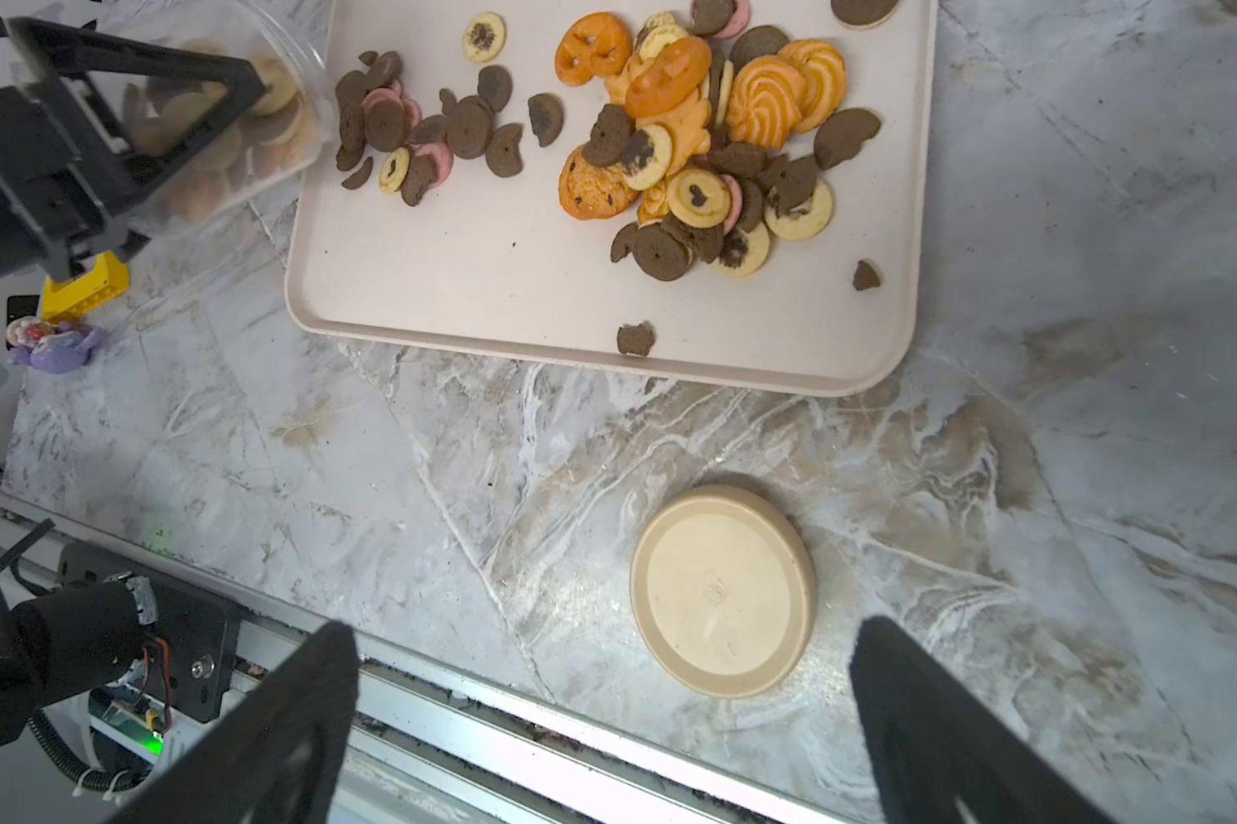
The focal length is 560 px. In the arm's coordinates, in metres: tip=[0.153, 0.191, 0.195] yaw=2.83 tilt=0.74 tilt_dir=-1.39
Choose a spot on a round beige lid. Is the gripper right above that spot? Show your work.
Round beige lid: at (723, 590)
Going straight down, the gripper lands at: (757, 521)
Offset right in the image ~ -0.016 m
Offset up in the image ~ -0.029 m
Image right, in the arm's axes = (cos(yaw), sin(yaw)) = (cos(2.83), sin(2.83)) = (-0.952, 0.307)
Image up, in the arm's axes = (-sin(yaw), cos(yaw)) = (-0.307, -0.952)
Move = offset right * image right + offset up * image up = -0.016 * (-0.952, 0.307) + (-0.029) * (-0.307, -0.952) = (0.024, 0.023) m
New position = tip + move = (0.153, 0.191) + (0.024, 0.023) = (0.177, 0.214) m
Distance to move = sqrt(0.024**2 + 0.023**2) = 0.033 m
Lined up (within 0.02 m)? 0.033 >= 0.02, so no
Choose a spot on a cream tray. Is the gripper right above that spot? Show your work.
Cream tray: at (512, 270)
Going straight down, the gripper lands at: (757, 521)
Offset right in the image ~ -0.136 m
Offset up in the image ~ 0.123 m
Image right, in the arm's axes = (cos(yaw), sin(yaw)) = (cos(2.83), sin(2.83)) = (-0.952, 0.307)
Image up, in the arm's axes = (-sin(yaw), cos(yaw)) = (-0.307, -0.952)
Move = offset right * image right + offset up * image up = -0.136 * (-0.952, 0.307) + 0.123 * (-0.307, -0.952) = (0.092, -0.159) m
New position = tip + move = (0.153, 0.191) + (0.092, -0.159) = (0.245, 0.032) m
Distance to move = sqrt(0.092**2 + (-0.159)**2) = 0.184 m
Lined up (within 0.02 m)? 0.184 >= 0.02, so no
